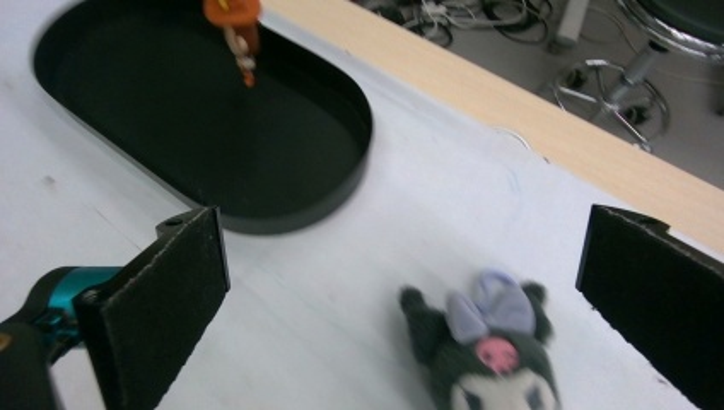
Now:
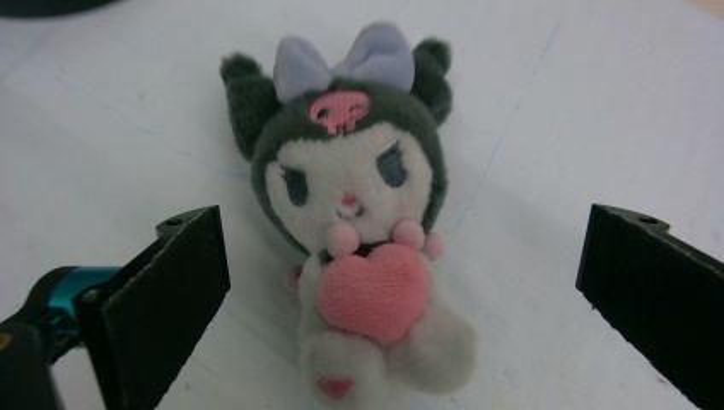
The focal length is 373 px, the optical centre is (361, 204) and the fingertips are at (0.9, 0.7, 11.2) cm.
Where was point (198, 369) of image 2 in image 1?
out of view
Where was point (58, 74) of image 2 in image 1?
[277, 278]
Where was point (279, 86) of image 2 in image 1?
[455, 329]
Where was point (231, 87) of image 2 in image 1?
[410, 314]
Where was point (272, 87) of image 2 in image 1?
[443, 323]
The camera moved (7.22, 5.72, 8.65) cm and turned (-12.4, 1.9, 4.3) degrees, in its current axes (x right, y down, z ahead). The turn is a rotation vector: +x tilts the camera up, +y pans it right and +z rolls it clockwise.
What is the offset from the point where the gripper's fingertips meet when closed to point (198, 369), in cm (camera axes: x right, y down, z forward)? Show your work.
In image 1: out of view, so can't triangulate
Depth by eye ≈ 13.4 cm
Right of the camera = (x - centre x) × depth / focal length = (198 - 361) × 13.4 / 373 = -5.9 cm
Down from the camera = (y - centre y) × depth / focal length = (369 - 204) × 13.4 / 373 = 5.9 cm
Offset = (right, down, depth) - fingertips = (-5.9, 5.9, 13.4) - (0.9, 0.7, 11.2) = (-6.8, 5.2, 2.2) cm
Between the fingers? no
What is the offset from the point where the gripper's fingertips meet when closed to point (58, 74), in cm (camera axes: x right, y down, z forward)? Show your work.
In image 1: (277, 278)
Lens distortion: small
Corrected for the turn = (277, 278) rotated by (12.4, -1.9, -4.3) degrees = (268, 203)
Shift in x = 268 - 58 = 210 px
Pixels from centre = 268 - 361 = -93 px
Depth = (focal length × move right - pixels from centre × move ahead) / shift = (373 × 7.22 - (-93) × 8.65) / 210 = (2693.06 - (-804.45)) / 210 = 3497.51 / 210 = 16.7 cm
Right of the camera ≈ -13.7 cm
Down from the camera ≈ -5.9 cm
Offset = (right, down, depth) - fingertips = (-13.7, -5.9, 16.7) - (0.9, 0.7, 11.2) = (-14.6, -6.6, 5.5) cm
Between the fingers? no
